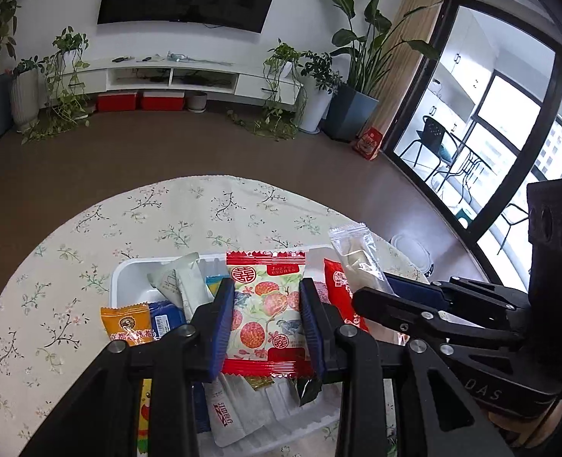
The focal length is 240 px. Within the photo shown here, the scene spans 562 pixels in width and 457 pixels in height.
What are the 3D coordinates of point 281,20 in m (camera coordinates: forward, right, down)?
(1.790, 0.048, -2.211)

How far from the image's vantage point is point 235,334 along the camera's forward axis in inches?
4.14

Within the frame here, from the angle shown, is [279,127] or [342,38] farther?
[279,127]

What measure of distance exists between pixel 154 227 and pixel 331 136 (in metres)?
2.731

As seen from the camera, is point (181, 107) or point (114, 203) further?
point (181, 107)

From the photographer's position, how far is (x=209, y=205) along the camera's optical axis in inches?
14.36

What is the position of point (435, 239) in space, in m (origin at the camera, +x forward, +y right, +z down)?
(1.889, 1.464, 0.109)

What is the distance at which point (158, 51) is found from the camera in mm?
1609

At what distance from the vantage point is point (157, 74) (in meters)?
1.741

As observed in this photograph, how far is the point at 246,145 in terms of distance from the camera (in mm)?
1816

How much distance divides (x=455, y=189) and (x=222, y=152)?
2.987m

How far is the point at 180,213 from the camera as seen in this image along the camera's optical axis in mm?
337

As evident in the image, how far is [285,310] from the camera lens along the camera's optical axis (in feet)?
0.370

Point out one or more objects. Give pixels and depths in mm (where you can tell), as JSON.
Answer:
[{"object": "white tray", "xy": [128, 271], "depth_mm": 223}, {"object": "floral cloth", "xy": [63, 256]}, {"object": "red-edged floral snack packet", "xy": [266, 310], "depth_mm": 113}]

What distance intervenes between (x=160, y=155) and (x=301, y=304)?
161.3cm

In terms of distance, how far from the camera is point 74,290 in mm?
194

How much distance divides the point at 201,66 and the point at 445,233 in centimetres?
295.1

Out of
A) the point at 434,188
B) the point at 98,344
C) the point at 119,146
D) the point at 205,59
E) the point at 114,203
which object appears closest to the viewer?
the point at 98,344
